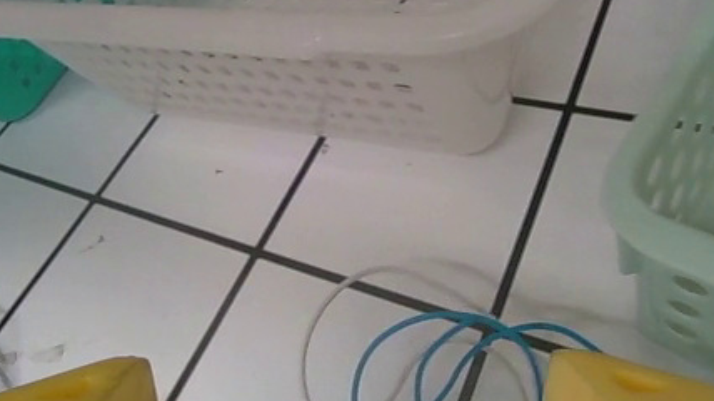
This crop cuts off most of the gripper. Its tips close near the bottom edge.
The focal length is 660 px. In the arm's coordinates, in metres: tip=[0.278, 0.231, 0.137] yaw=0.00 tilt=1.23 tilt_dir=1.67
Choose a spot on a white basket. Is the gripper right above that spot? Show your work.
White basket: pixel (302, 20)
Where the gripper would land: below the picture
Offset right in the picture ≈ -0.016 m
Offset up in the picture ≈ 0.113 m
Picture right, in the arm's axes = (cos(yaw), sin(yaw)) = (cos(0.00), sin(0.00)) = (1.000, 0.000)
Picture up, in the arm's axes = (-sin(yaw), cos(yaw)) = (0.000, 1.000)
Move = offset right × picture right + offset up × picture up = -0.016 × (1.000, 0.000) + 0.113 × (0.000, 1.000) = (-0.016, 0.113) m
Goal = tip + move = (0.278, 0.231) + (-0.016, 0.113) = (0.262, 0.344) m
Distance to move = √((-0.016)² + 0.113²) = 0.114 m
Lined up (within 0.02 m)? 0.114 ≥ 0.02, so no
